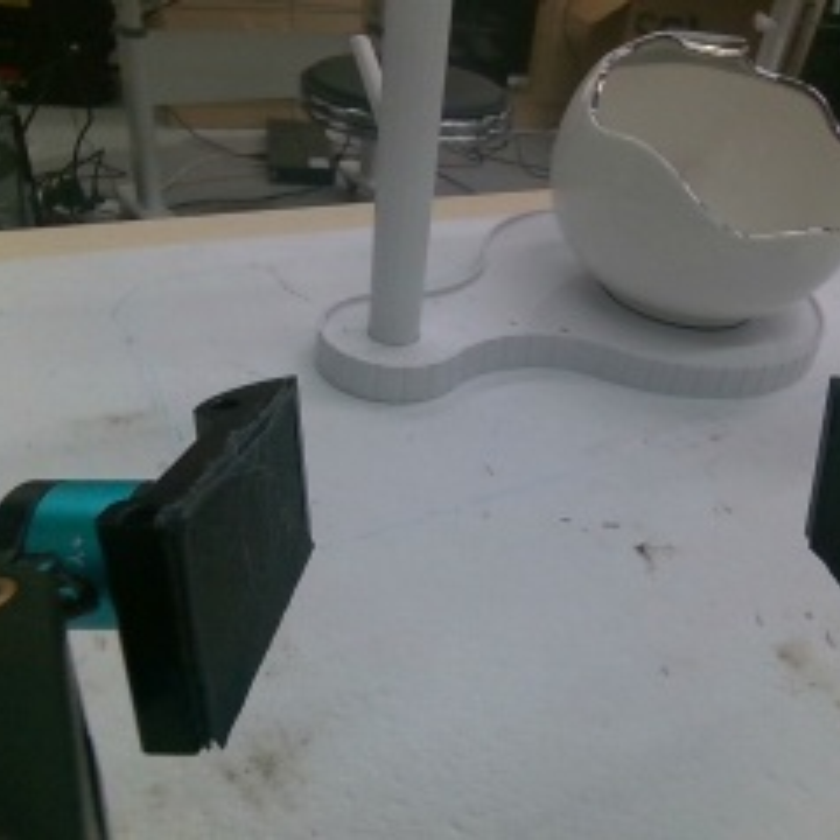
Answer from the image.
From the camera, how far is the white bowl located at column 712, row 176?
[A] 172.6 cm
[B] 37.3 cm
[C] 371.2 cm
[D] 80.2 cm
B
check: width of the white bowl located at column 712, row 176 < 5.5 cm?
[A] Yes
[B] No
B
